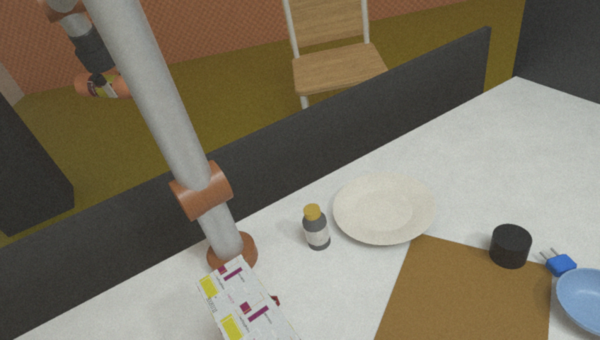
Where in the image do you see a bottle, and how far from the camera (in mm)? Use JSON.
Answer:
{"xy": [315, 227], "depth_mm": 658}

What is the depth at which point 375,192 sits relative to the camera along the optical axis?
2.553 feet

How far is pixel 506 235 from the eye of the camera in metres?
0.59

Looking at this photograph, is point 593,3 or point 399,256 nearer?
point 399,256

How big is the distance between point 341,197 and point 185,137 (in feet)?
1.20

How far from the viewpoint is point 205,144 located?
2.40m

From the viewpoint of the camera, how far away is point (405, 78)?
3.216 feet

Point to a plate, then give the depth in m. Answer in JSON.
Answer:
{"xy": [384, 208], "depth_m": 0.739}

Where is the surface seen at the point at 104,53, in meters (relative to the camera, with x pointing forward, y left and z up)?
(0.857, 0.447, 0.266)

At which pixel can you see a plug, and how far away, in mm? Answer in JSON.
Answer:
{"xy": [559, 263], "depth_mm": 566}

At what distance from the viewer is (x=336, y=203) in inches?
29.81

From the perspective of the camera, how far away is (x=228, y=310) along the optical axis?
0.41 metres

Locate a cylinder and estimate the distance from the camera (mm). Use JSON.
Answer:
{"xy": [510, 246], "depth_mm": 575}

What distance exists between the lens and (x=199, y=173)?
55.3cm

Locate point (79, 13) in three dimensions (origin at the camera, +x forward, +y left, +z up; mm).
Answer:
(794, 467, 332)

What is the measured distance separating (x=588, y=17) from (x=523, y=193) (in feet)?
1.42

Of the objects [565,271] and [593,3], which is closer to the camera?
[565,271]

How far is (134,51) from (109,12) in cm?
4.5

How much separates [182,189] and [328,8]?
159.0cm

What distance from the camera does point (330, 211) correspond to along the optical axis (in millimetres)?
770

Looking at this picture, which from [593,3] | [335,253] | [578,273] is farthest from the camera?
[593,3]
